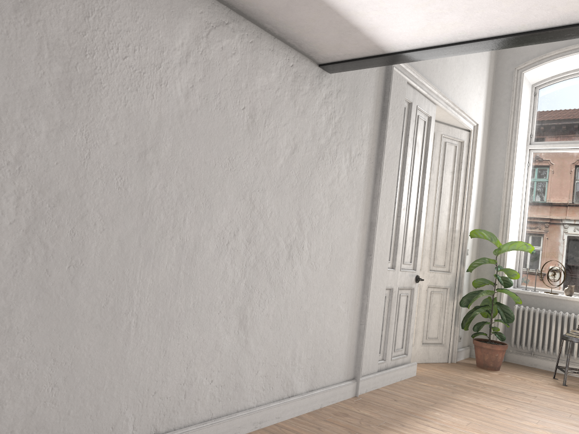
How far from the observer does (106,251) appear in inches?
90.1

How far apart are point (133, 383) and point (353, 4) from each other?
2.21m

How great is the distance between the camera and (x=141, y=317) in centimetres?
246

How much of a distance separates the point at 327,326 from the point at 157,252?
1.73 m

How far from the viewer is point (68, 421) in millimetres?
2193

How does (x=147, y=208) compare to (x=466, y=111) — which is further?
(x=466, y=111)

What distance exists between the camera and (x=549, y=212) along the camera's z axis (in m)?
6.60

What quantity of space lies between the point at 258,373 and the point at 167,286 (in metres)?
0.99

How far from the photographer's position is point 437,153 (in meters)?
5.85

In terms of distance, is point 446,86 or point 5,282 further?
point 446,86

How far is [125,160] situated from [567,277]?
236 inches

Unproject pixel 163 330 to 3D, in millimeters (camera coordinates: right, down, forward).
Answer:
(-647, 564, 2578)

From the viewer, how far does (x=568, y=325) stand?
613 cm

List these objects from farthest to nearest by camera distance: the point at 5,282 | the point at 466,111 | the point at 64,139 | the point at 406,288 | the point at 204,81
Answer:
1. the point at 466,111
2. the point at 406,288
3. the point at 204,81
4. the point at 64,139
5. the point at 5,282

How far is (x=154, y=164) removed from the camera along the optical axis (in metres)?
2.47

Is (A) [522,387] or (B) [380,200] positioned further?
(A) [522,387]

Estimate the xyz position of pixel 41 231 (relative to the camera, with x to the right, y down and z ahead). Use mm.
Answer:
(-1014, 41, 2052)

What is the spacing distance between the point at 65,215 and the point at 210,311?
102 cm

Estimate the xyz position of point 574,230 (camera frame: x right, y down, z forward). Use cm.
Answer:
(364, 11, 641)

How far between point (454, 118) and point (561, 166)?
196 cm

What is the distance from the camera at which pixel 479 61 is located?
6187 millimetres

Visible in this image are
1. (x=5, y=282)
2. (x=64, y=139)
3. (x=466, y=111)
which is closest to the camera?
(x=5, y=282)

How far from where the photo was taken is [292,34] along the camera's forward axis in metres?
3.05
